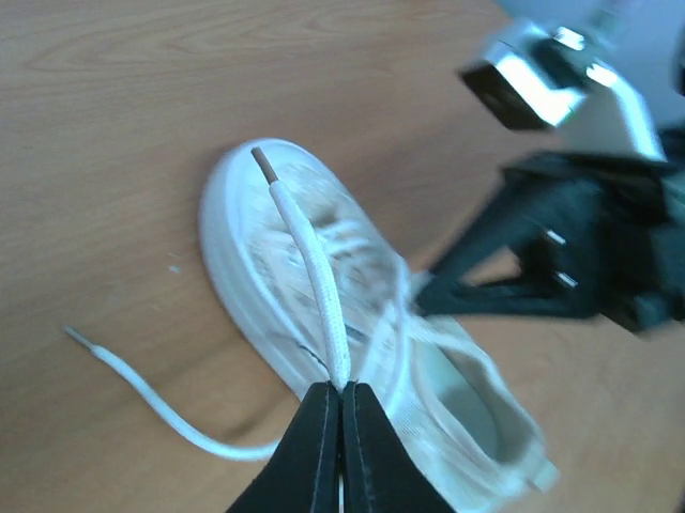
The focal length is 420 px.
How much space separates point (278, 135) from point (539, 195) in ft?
0.707

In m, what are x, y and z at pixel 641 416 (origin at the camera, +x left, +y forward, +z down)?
(-0.243, 0.332, 0.126)

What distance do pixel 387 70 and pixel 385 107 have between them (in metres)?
0.058

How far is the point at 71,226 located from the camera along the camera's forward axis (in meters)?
0.240

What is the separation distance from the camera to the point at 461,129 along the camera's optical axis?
1.389ft

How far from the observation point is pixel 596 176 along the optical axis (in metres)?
0.174

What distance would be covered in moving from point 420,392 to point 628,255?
0.107m

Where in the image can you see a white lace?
[317,267]

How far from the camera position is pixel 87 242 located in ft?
0.785

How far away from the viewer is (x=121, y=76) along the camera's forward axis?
0.303 m

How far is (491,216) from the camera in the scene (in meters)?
0.193

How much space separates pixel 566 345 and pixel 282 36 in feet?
1.215

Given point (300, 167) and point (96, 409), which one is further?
point (300, 167)

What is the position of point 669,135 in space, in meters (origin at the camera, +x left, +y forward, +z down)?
(-0.150, 0.187, -0.056)

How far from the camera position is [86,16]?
0.317 m

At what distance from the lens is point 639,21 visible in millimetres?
552

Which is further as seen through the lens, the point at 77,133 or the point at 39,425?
the point at 77,133

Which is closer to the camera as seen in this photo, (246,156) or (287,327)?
(287,327)
